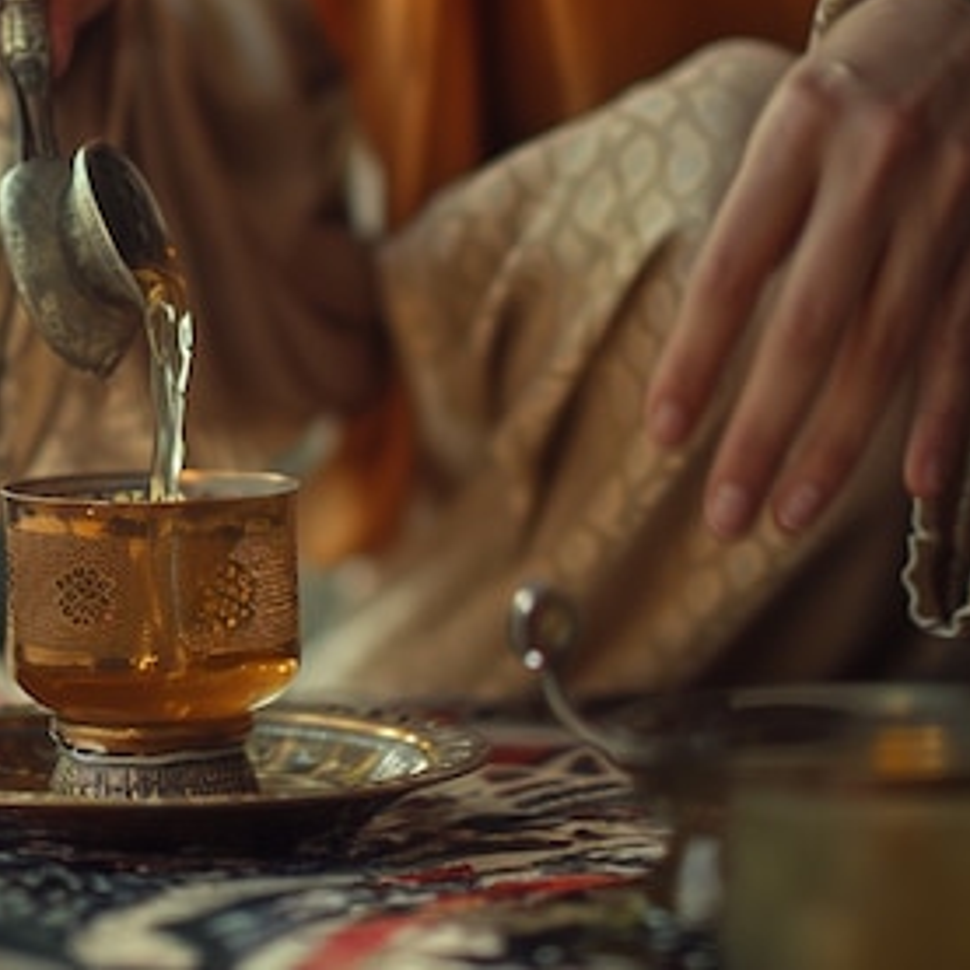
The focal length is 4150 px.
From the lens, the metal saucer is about 1090 millimetres away.
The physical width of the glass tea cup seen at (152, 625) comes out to 71 millimetres.
